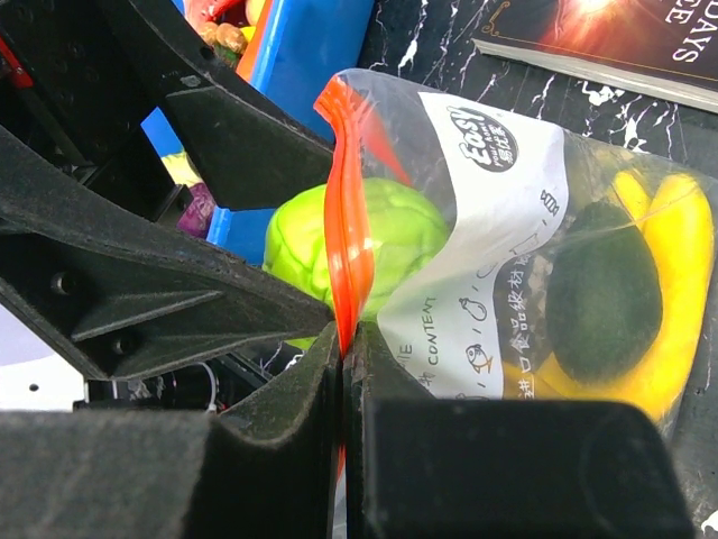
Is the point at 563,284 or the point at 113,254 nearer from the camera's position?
the point at 113,254

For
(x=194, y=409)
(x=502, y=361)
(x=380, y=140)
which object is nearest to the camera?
(x=380, y=140)

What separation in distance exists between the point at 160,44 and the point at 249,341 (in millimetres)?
108

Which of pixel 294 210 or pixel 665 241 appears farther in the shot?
pixel 665 241

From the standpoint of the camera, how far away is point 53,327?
0.141 m

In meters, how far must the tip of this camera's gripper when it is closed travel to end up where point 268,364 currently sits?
0.378

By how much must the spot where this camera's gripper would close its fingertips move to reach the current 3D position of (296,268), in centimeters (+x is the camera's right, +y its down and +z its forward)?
(-1.6, -1.9, 0.8)

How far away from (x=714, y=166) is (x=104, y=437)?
0.356 meters

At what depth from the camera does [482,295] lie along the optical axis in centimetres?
16.1

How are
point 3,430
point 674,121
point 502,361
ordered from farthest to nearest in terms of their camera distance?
1. point 674,121
2. point 502,361
3. point 3,430

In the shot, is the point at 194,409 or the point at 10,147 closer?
the point at 10,147

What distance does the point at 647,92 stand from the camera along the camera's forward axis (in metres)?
0.315

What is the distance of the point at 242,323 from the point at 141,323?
3.7cm

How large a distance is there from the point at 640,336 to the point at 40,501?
270mm

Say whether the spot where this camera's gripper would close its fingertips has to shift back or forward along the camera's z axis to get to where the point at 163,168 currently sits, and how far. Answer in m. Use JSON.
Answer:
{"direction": "forward", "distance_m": 0.063}

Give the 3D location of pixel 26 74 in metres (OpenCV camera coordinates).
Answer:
(-0.098, -0.057, 0.146)

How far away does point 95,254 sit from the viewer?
0.464 feet

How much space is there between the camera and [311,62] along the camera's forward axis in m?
0.437

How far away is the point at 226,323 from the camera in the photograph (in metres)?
0.154

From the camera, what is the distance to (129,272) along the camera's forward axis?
0.144 metres

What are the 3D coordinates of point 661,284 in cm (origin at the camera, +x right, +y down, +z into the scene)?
(16.3, 0.8, 25.5)

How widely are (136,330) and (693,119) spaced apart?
13.32 inches

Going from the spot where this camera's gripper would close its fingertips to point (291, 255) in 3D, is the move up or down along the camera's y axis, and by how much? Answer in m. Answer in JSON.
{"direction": "up", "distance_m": 0.023}

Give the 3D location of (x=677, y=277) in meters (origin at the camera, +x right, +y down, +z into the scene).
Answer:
(0.172, 0.005, 0.256)

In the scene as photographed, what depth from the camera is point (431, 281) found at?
0.144 meters

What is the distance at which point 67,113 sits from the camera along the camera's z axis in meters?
0.155

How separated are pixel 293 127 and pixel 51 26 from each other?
8.0 centimetres
